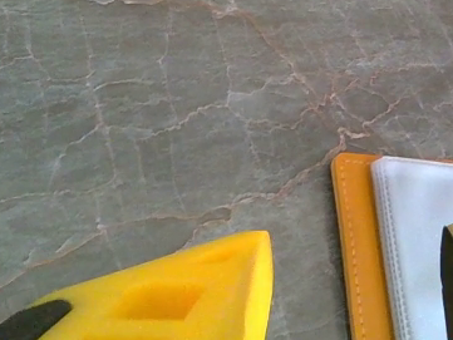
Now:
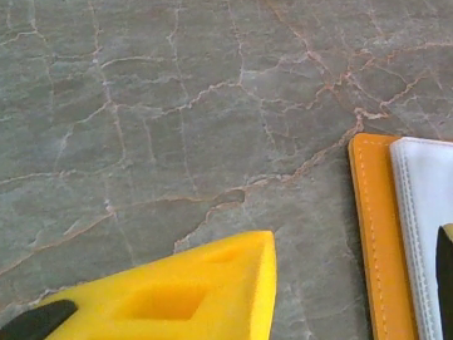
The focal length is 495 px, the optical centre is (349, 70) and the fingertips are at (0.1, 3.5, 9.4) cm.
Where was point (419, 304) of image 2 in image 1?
[397, 317]
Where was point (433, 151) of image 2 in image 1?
[413, 169]
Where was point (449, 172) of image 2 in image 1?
[429, 189]
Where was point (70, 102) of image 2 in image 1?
[64, 124]
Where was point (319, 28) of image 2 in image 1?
[304, 50]
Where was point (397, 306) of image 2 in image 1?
[376, 319]
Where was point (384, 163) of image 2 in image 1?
[365, 181]
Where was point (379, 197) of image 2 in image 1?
[360, 214]
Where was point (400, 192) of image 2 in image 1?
[380, 209]
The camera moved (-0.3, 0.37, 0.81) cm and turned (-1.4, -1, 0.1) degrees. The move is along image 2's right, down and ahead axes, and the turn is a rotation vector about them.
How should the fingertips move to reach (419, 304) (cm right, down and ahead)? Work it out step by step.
Same point in image 1: (397, 317)
Lens distortion: small, but the parallax is too slight for a reliable depth
Estimated depth ~ 14.9 cm
Right of the camera = (x - centre x) * depth / focal length = (419 - 349) * 14.9 / 495 = 2.1 cm
Down from the camera = (y - centre y) * depth / focal length = (304 - 70) * 14.9 / 495 = 7.0 cm
Offset = (right, down, depth) - fingertips = (2.1, 7.0, 14.9) - (0.1, 3.5, 9.4) = (2.0, 3.5, 5.5) cm
Is that point where the fingertips would close? no
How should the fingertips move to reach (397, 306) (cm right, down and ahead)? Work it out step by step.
Same point in image 1: (376, 319)
Lens distortion: small
Without the rotation = (376, 319) rotated by (1.4, 1, -0.1) degrees = (385, 304)
Parallax in x = 385 - 397 = -12 px
Pixels from centre = 385 - 349 = 36 px
Depth = (focal length * move right - pixels from centre * move ahead) / parallax = (495 * (-0.3) - 36 * 0.81) / (-12) = (-148.5 - 29.16) / (-12) = -177.66 / (-12) = 14.8 cm
Right of the camera = (x - centre x) * depth / focal length = (397 - 349) * 14.8 / 495 = 1.4 cm
Down from the camera = (y - centre y) * depth / focal length = (306 - 70) * 14.8 / 495 = 7.1 cm
Offset = (right, down, depth) - fingertips = (1.4, 7.1, 14.8) - (0.1, 3.5, 9.4) = (1.3, 3.6, 5.4) cm
Is that point where the fingertips would close? no
